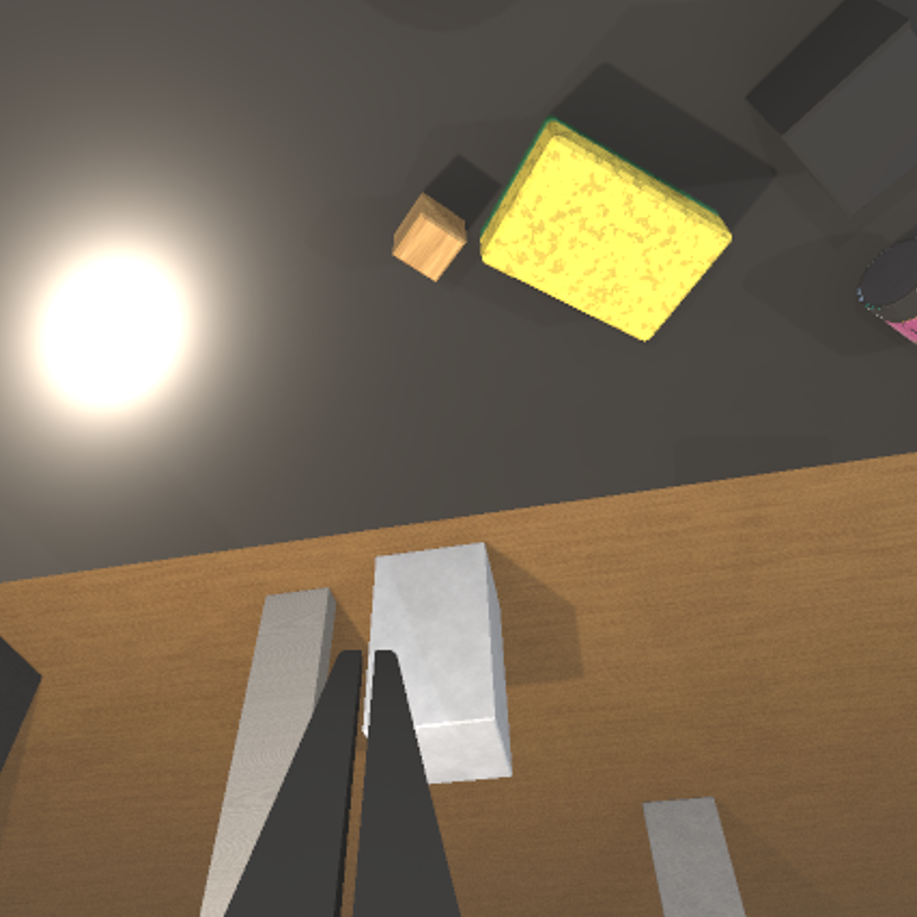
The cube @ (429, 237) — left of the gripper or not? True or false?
false
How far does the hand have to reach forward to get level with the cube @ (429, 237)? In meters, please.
0.204 m
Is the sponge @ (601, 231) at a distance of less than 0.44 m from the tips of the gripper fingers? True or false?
true
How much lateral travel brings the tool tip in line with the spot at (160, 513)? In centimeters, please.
left by 15.0 cm
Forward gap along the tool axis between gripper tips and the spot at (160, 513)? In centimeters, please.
24.3 cm
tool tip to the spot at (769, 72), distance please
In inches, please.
10.6 in
